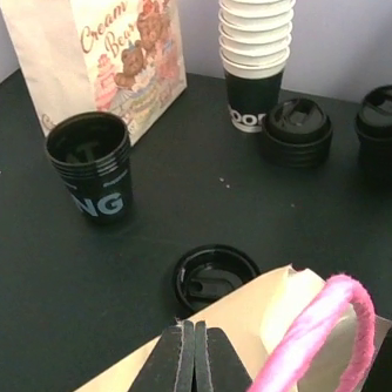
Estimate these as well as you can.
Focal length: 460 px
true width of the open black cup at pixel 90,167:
7.7 cm.
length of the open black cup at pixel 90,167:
13.0 cm.
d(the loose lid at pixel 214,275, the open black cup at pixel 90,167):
16.7 cm.
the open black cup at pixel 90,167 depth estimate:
45.8 cm.
